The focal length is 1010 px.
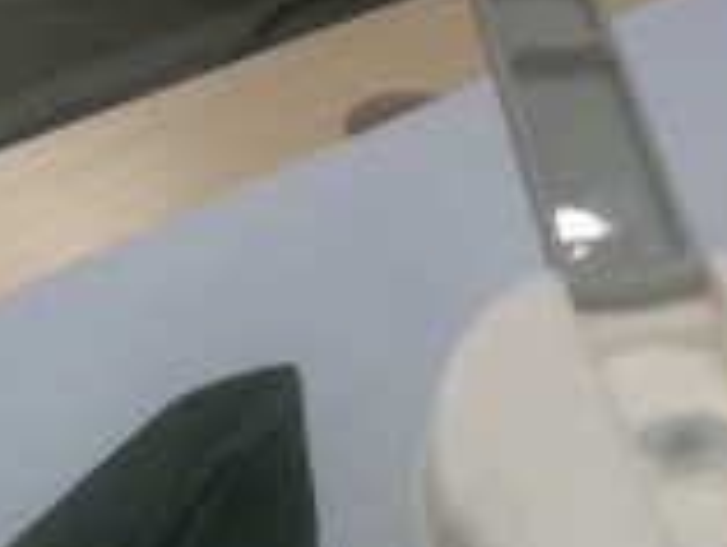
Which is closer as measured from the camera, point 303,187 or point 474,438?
point 474,438

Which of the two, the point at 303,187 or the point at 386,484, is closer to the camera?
the point at 386,484

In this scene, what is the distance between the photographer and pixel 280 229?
1.167 ft

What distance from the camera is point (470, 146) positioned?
39.0cm

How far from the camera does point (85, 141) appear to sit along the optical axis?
1.428 ft

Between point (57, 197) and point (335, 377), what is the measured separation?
0.16 meters

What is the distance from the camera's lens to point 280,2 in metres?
1.95

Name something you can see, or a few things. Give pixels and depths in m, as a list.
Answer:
- lid (701,498): 0.124 m

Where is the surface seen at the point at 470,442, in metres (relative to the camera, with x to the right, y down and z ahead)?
(0.014, 0.023, 0.134)

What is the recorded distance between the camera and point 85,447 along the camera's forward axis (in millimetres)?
290

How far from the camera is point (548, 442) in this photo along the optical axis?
13.2cm

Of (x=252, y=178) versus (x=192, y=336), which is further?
(x=252, y=178)

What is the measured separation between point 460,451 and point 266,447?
48mm

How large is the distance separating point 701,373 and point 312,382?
6.85 inches

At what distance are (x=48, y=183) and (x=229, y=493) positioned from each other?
13.83 inches

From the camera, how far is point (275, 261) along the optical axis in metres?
0.34

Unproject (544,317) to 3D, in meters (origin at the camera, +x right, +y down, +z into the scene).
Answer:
(0.027, 0.007, 0.150)

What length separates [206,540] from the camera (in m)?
0.08
